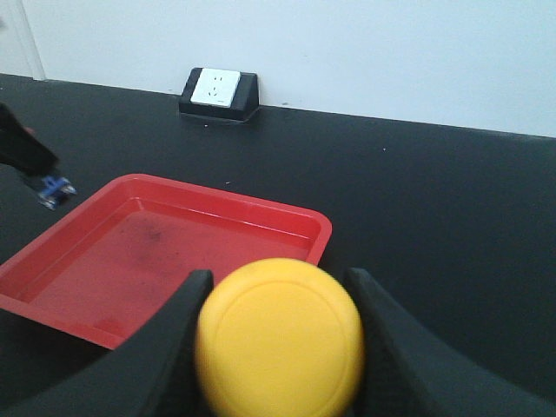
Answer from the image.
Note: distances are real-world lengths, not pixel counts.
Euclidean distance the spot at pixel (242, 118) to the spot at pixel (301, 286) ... 79.0 cm.
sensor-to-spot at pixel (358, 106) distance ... 86.9 cm.
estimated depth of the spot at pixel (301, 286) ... 9.5 cm.
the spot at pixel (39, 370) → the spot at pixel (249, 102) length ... 61.2 cm.
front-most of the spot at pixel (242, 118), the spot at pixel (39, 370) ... The spot at pixel (39, 370).
